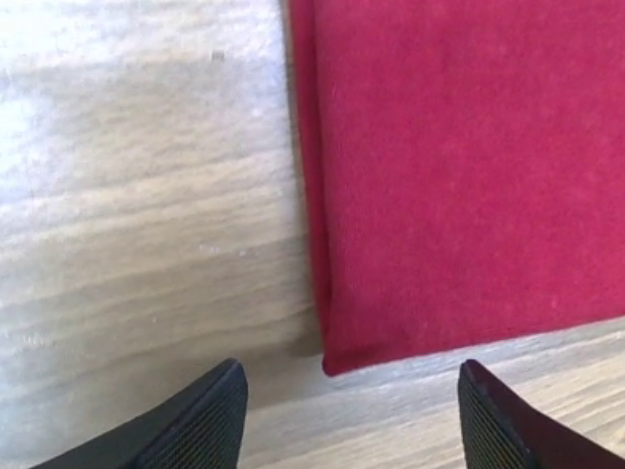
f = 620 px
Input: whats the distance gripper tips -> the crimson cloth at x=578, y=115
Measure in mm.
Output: 100
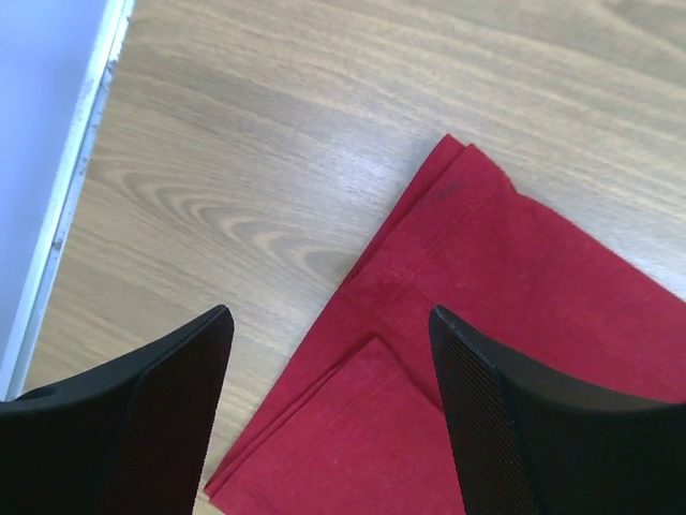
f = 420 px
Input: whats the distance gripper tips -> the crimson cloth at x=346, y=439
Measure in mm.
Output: 122
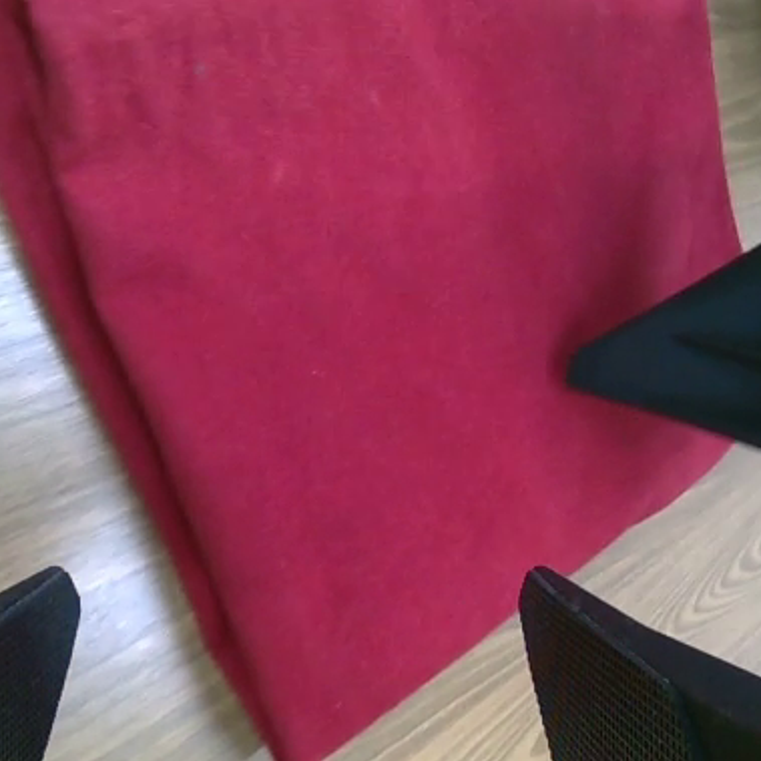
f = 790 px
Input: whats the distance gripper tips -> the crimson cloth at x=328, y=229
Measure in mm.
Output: 110
